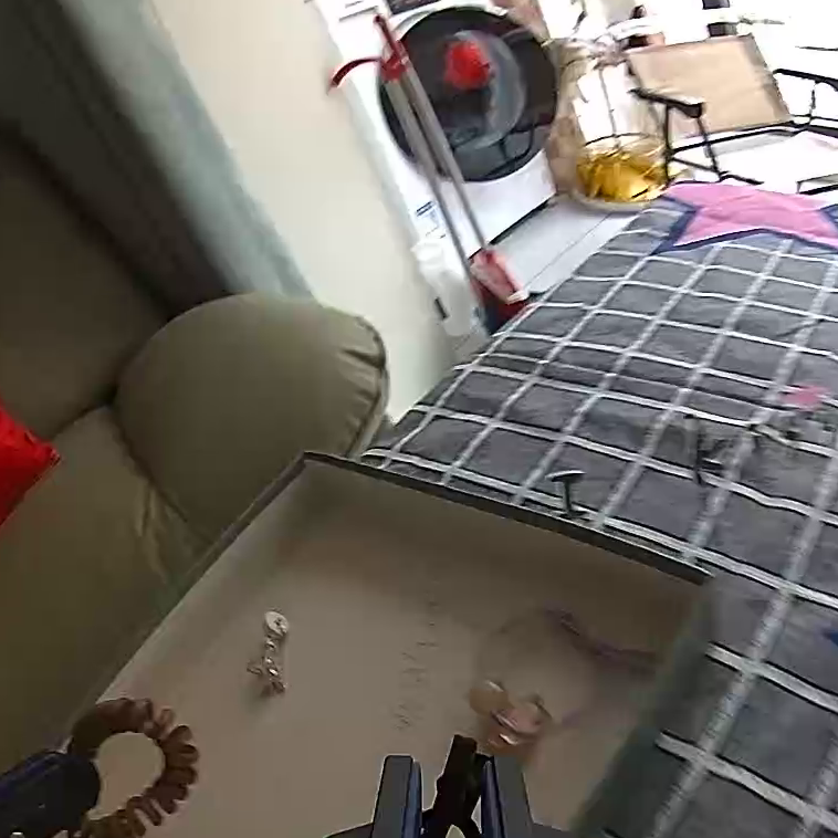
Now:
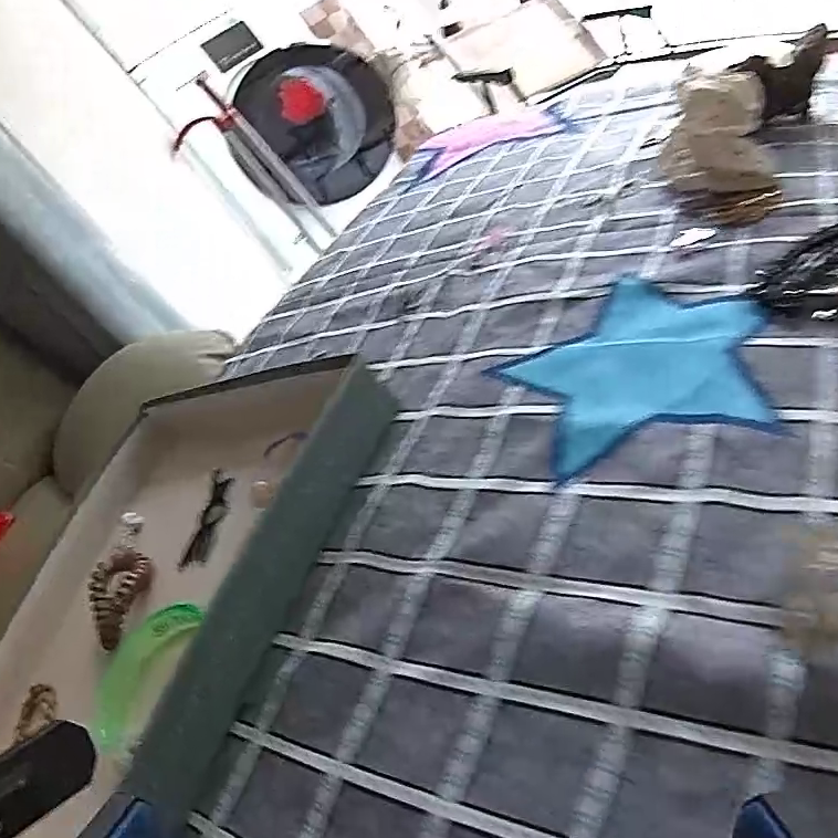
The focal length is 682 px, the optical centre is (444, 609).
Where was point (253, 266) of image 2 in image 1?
[376, 231]
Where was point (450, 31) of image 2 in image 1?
[636, 42]
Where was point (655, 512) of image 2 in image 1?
out of view
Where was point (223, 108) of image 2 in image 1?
[393, 54]
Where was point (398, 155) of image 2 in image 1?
[547, 152]
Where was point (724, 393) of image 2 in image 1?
out of view
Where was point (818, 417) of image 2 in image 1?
out of view
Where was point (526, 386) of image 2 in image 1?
out of view
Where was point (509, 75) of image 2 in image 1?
[697, 110]
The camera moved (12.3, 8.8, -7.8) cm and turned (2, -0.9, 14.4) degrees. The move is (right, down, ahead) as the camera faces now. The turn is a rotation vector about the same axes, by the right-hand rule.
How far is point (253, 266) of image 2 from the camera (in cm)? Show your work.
Match in image 1: (376, 231)
Lens distortion: too large to triangulate
Depth by eye ≈ 120.4 cm
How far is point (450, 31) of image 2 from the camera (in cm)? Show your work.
Match in image 1: (636, 42)
Lens distortion: too large to triangulate
Depth by eye ≈ 130.3 cm
